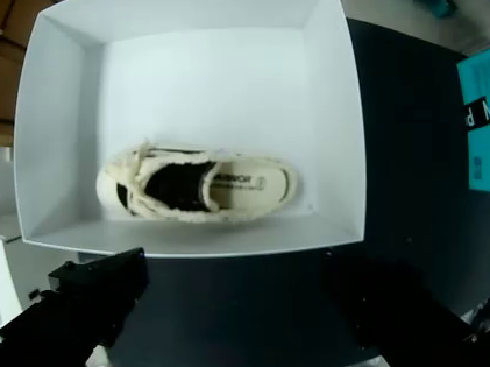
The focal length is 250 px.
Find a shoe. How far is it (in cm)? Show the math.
Location: (155, 183)
Endpoints: (192, 221), (200, 151)
Span in the image = √((200 - 192)² + (221 - 151)²) = 70 px
Physical span ≈ 7.3 cm
Distance = focal length · physical span / span in the image = 250 · 7.3 / 70 = 26.1 cm
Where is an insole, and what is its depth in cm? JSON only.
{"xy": [246, 184], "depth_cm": 31.2}
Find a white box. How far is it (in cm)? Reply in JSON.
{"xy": [231, 58], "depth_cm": 33.9}
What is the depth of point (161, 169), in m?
0.284
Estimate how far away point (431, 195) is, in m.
0.349
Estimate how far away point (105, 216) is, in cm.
33.8
